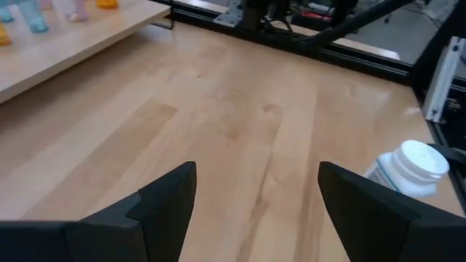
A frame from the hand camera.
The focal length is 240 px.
If the gripper needs to reach the bottle seen at (408,169), does it go right or left from the camera's viewpoint?
A. right B. left
-> A
To put the bottle seen at (408,169) at the image centre by sliding the object itself, should it move right or left?
A. left B. right
-> A
After a vertical flip of this frame, where would the white cap seen at (421,159) appear: left or right?
A. left B. right
-> B
